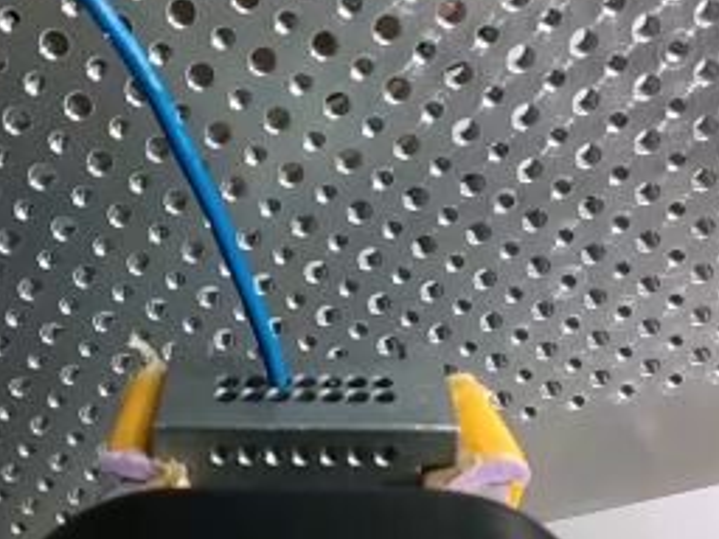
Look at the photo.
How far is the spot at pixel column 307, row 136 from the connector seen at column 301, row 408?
~7.2 inches
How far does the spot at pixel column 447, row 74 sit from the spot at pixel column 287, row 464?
~7.7 inches
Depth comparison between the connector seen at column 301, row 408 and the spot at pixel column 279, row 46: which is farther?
the spot at pixel column 279, row 46
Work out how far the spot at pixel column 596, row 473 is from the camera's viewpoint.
~15.0 inches
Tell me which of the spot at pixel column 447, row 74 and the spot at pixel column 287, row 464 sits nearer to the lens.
the spot at pixel column 287, row 464
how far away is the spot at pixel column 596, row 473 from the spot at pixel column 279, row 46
~9.3 inches
